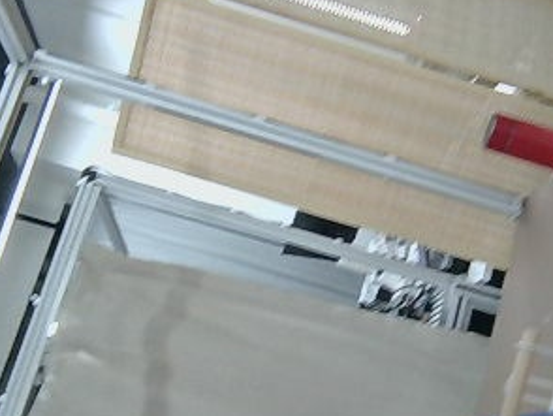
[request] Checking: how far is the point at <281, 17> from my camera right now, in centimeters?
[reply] I'd estimate 202.1 centimeters.
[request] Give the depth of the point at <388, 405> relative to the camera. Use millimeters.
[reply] The depth is 1959 millimeters.
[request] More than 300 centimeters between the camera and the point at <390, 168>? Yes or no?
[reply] No
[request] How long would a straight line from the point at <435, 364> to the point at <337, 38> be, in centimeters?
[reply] 77.8 centimeters
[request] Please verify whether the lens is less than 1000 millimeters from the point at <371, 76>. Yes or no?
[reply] No
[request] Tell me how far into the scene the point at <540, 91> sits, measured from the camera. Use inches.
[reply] Looks like 77.7 inches.
